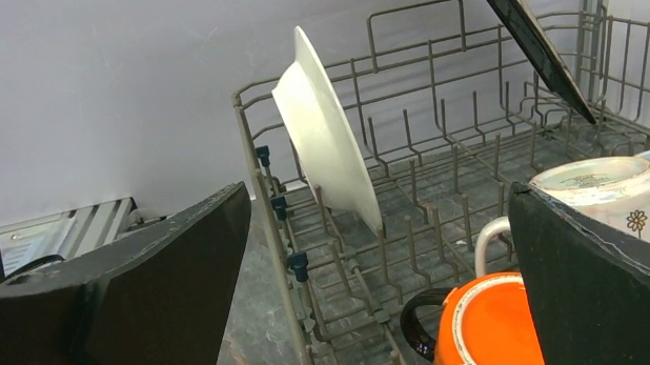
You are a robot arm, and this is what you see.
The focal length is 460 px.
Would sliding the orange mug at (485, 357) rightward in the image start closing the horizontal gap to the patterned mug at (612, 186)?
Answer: yes
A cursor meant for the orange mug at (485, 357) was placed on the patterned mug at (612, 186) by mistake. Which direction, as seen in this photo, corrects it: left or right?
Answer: left
